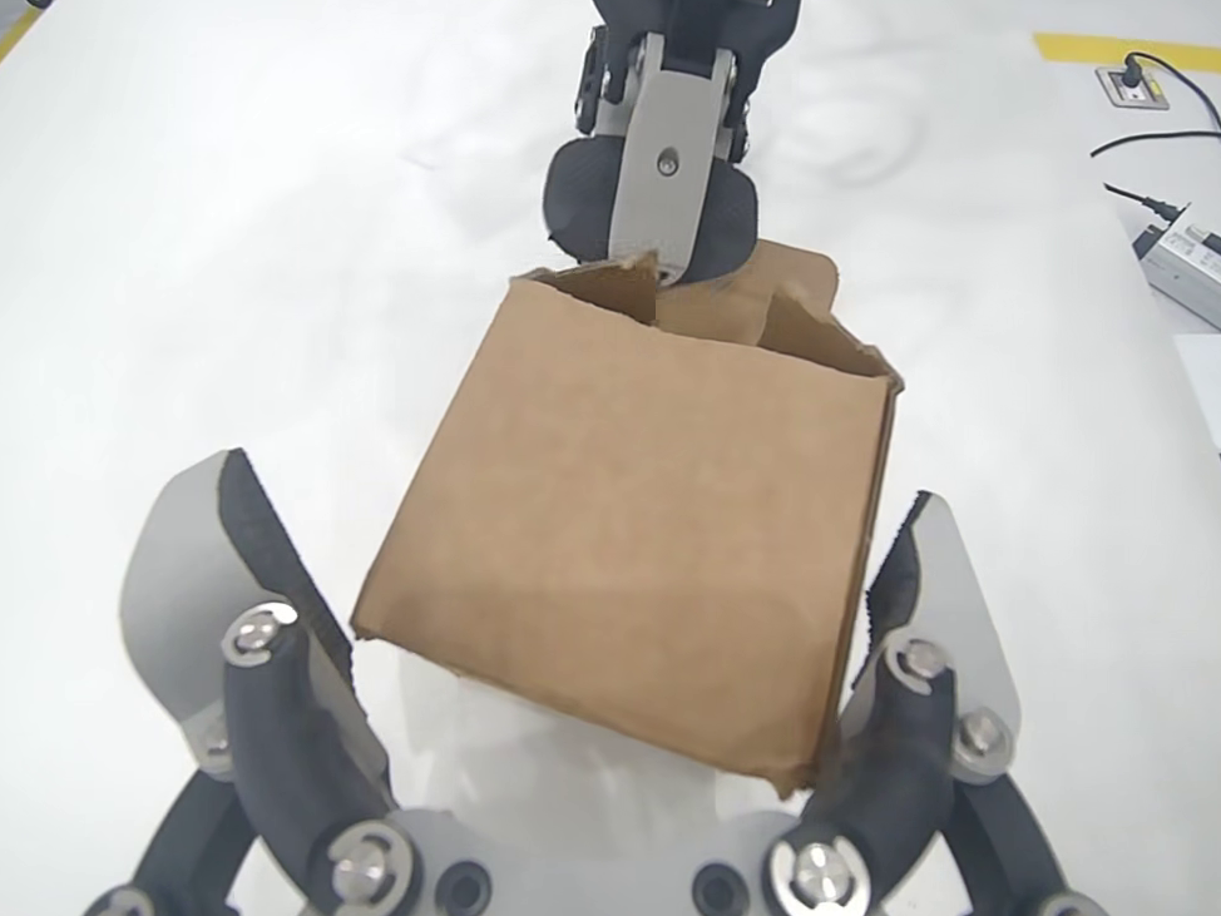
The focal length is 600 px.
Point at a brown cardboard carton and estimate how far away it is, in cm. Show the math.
Pixel: (638, 513)
Edge pixels: (455, 397), (867, 548)
Size in pixels = √((867 − 455)² + (548 − 397)²) = 439 px
Real size ≈ 8.3 cm
Distance = focal length × real size ÷ size in pixels = 600 × 8.3 ÷ 439 = 11.3 cm
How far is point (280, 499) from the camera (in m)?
0.200
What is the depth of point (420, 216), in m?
0.254
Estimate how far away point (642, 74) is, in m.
0.141
